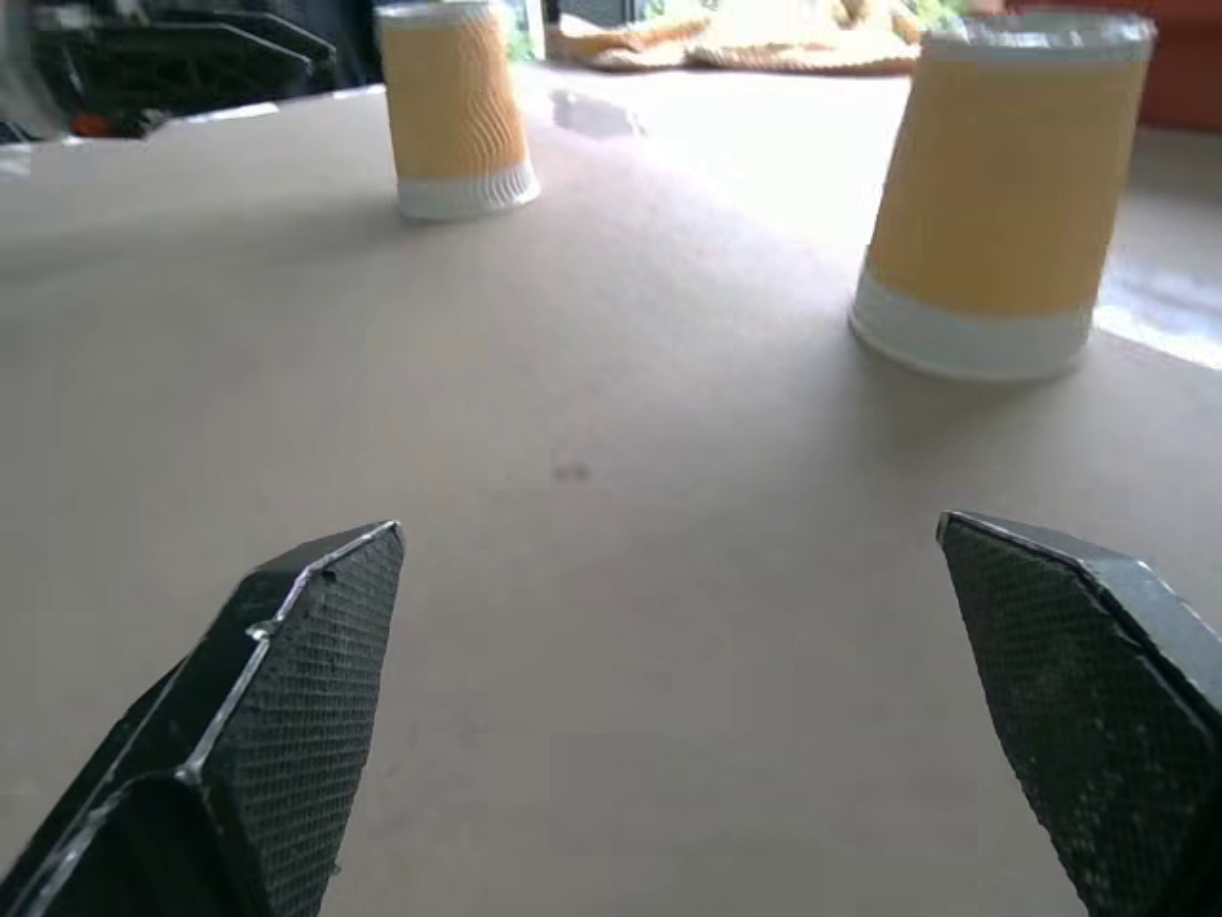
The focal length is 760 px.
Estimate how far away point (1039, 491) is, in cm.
18.1
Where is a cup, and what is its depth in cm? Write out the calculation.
Pixel: (455, 119)
Endpoints: (390, 116), (514, 101)
Span in the image = sqrt((514 - 390)**2 + (116 - 101)**2) = 125 px
Real span ~ 5.7 cm
Distance = focal length * real span / span in the image = 760 * 5.7 / 125 = 34.7 cm
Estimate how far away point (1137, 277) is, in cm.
26.6
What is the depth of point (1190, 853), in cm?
6.1
